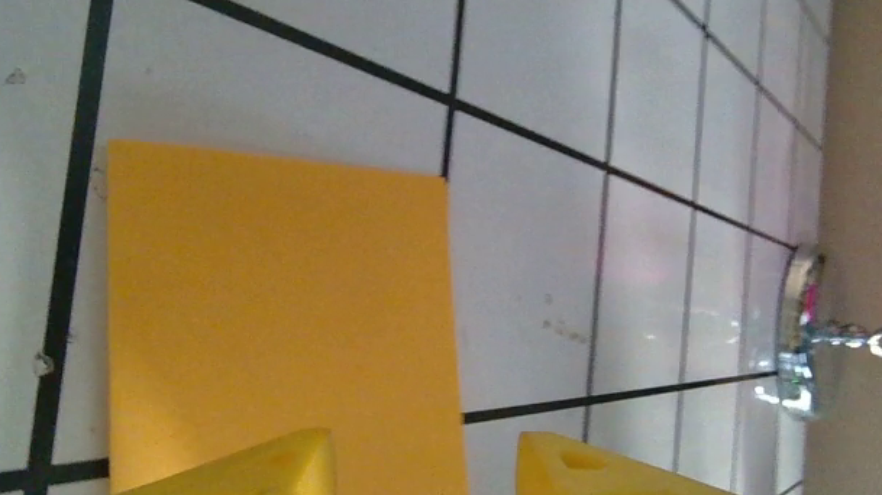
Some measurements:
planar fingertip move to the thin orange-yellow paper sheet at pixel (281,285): left by 3cm; up by 0cm
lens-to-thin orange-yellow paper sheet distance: 14cm
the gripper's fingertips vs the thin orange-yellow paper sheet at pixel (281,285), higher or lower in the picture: lower
